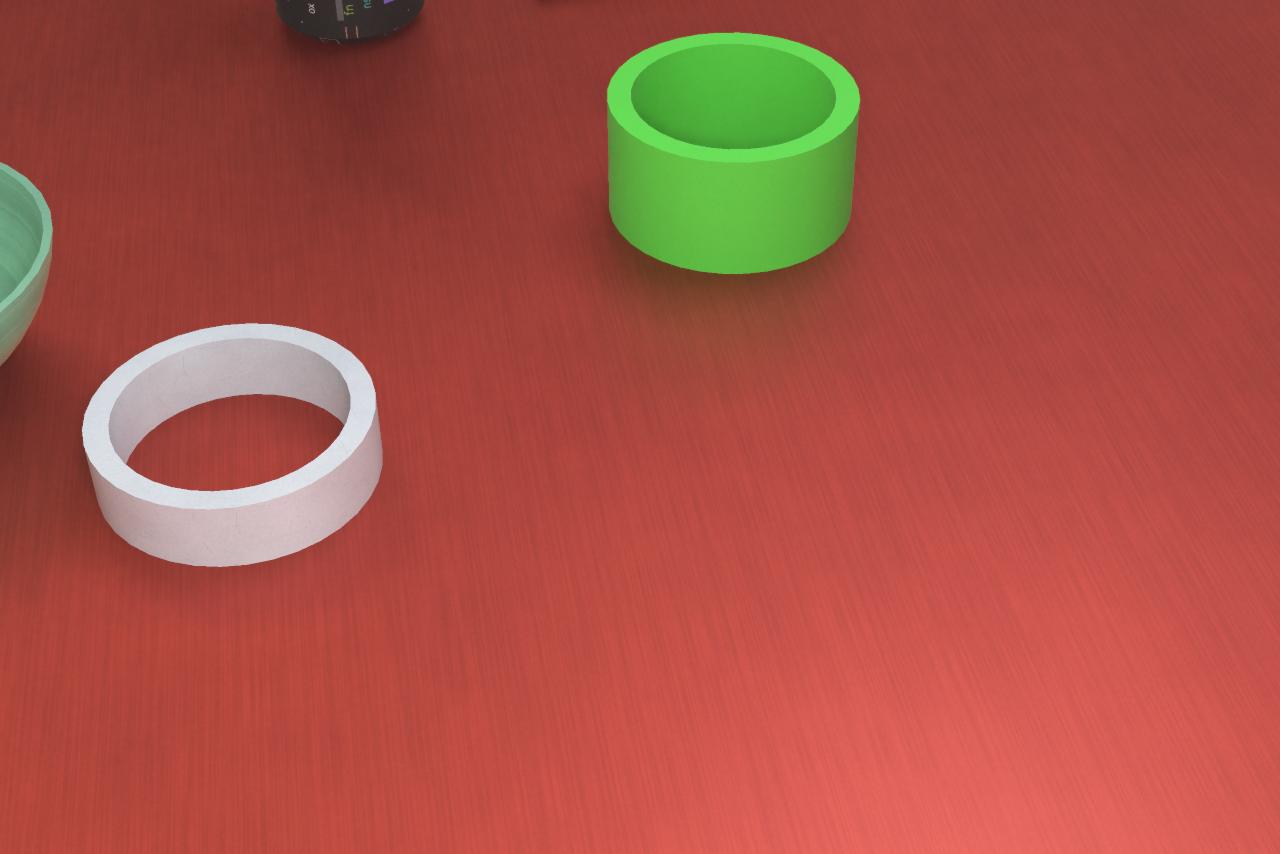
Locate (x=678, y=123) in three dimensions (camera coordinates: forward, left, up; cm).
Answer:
(76.0, -1.5, 11.9)

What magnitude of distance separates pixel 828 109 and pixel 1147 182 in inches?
5.19

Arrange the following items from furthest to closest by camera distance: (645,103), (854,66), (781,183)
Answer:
(854,66) > (645,103) > (781,183)

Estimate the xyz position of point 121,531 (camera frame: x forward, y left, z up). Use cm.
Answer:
(60.2, 16.1, -3.3)

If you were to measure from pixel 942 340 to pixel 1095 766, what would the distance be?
0.633ft

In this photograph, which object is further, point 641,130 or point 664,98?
point 664,98

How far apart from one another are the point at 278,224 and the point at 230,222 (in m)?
0.019

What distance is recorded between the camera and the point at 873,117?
0.794 meters

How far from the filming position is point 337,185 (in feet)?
2.483

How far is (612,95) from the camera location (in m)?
0.715

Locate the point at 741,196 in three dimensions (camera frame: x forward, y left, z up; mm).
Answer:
(688, -36, 82)

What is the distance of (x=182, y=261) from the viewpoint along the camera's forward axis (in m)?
0.718

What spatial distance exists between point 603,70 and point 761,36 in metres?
0.098

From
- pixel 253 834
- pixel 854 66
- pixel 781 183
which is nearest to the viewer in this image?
pixel 253 834

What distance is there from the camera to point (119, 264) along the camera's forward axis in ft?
2.352

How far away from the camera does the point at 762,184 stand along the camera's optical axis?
686 mm

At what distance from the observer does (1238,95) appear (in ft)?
2.643

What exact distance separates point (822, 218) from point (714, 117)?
0.080 metres

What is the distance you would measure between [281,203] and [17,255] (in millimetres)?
110

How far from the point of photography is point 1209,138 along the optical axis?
2.559ft

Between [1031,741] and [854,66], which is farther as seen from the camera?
[854,66]

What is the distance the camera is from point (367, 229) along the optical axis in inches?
28.88
